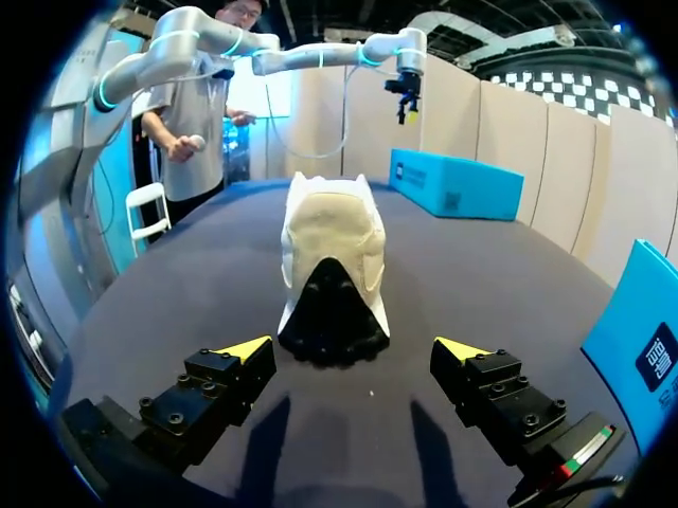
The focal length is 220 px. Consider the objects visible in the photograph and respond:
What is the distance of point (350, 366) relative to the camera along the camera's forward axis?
0.520 feet

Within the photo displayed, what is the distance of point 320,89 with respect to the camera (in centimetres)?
155.4

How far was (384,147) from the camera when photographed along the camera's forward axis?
5.831ft

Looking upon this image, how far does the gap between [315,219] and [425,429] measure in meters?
0.154

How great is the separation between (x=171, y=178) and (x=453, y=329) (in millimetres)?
928

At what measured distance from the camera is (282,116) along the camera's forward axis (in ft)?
5.252

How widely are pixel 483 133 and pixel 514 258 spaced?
2294 mm

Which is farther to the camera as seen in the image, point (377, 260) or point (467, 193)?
point (467, 193)

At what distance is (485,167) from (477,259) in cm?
28.5

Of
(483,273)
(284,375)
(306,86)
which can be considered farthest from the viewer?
(306,86)

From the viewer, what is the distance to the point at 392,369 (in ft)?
0.512

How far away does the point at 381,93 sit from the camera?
5.015 feet

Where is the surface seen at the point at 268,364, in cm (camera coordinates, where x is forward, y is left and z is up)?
(10.7, 4.7, -5.7)

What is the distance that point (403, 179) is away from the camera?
0.651m

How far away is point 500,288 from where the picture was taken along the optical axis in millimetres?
249

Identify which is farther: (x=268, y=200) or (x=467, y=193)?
(x=268, y=200)

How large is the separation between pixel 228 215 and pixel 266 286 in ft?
1.082

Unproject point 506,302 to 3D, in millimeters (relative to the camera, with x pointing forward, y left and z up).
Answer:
(225, -188, -51)

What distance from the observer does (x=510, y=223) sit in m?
0.506

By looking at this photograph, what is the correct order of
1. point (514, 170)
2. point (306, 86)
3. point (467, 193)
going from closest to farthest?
1. point (467, 193)
2. point (306, 86)
3. point (514, 170)

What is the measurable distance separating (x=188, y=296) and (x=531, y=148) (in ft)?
8.903

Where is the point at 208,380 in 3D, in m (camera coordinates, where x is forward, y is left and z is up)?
(0.063, 0.056, -0.046)

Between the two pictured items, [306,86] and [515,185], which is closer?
[515,185]
